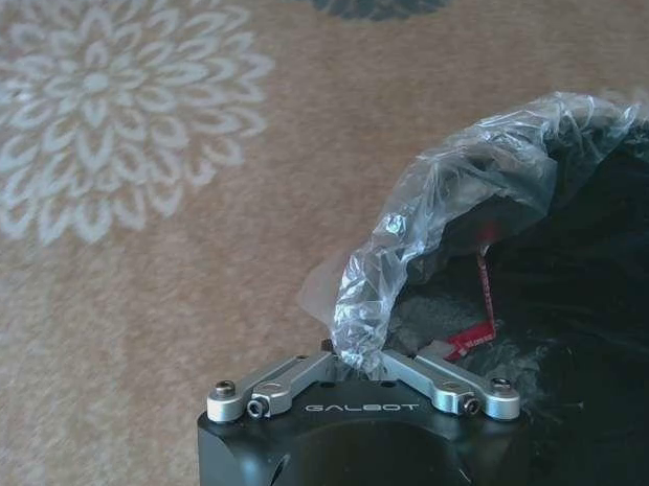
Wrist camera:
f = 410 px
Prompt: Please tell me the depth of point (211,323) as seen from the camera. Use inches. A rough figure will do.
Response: 17 in.

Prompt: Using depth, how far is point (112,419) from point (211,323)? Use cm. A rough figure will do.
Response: 13 cm.

